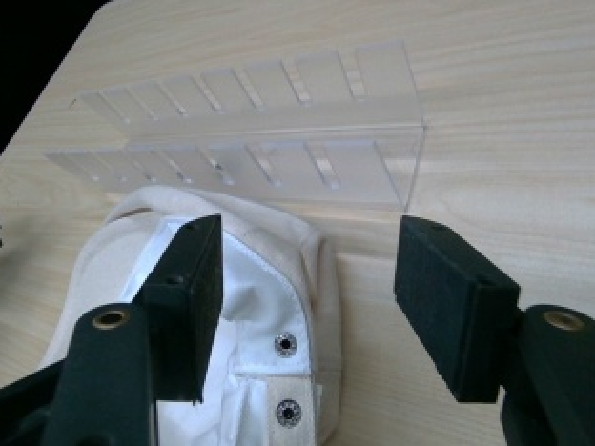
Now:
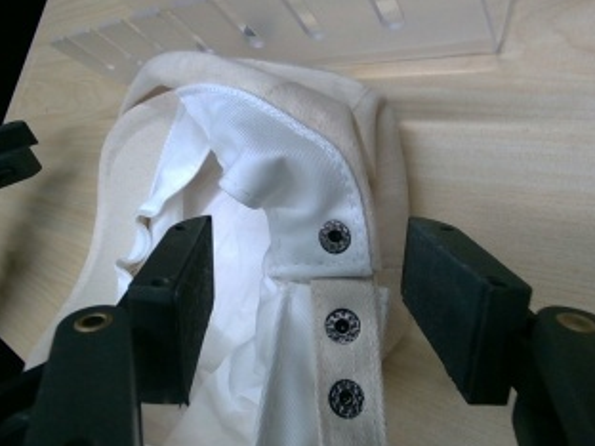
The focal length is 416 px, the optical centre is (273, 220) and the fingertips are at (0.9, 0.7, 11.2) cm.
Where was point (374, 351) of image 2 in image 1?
[311, 433]
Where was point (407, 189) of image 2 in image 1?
[340, 308]
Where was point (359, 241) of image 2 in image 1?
[303, 348]
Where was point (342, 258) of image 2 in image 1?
[290, 361]
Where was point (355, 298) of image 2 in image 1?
[299, 391]
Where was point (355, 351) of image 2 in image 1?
[297, 434]
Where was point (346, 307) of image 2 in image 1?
[292, 399]
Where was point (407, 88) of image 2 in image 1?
[341, 228]
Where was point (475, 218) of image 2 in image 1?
[390, 333]
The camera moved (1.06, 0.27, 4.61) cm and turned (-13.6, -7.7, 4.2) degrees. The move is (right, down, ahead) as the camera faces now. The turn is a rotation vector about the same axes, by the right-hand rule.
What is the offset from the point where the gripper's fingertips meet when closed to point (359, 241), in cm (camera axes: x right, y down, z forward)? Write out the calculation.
In image 1: (303, 348)
Lens distortion: small
Corrected for the turn = (303, 348) rotated by (13.6, 7.7, -4.2) degrees = (363, 242)
Disparity in x = 363 - 359 = 4 px, too small to triangulate
Depth ≈ 9.4 cm
Right of the camera = (x - centre x) × depth / focal length = (359 - 273) × 9.4 / 416 = 1.9 cm
Down from the camera = (y - centre y) × depth / focal length = (241 - 220) × 9.4 / 416 = 0.5 cm
From the fingertips = (right, down, depth) - fingertips = (1.9, 0.5, 9.4) - (0.9, 0.7, 11.2) = (1.0, -0.2, -1.8) cm
If I closed now, would that point be between the fingertips? yes
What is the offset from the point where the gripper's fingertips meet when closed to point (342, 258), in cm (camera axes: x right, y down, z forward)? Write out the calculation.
In image 1: (290, 361)
Lens distortion: small
Corrected for the turn = (290, 361) rotated by (13.6, 7.7, -4.2) degrees = (351, 255)
Disparity in x = 351 - 342 = 9 px, too small to triangulate
Depth ≈ 10.0 cm
Right of the camera = (x - centre x) × depth / focal length = (342 - 273) × 10.0 / 416 = 1.7 cm
Down from the camera = (y - centre y) × depth / focal length = (258 - 220) × 10.0 / 416 = 0.9 cm
From the fingertips = (right, down, depth) - fingertips = (1.7, 0.9, 10.0) - (0.9, 0.7, 11.2) = (0.8, 0.2, -1.2) cm
If I closed now, would that point be between the fingertips? yes
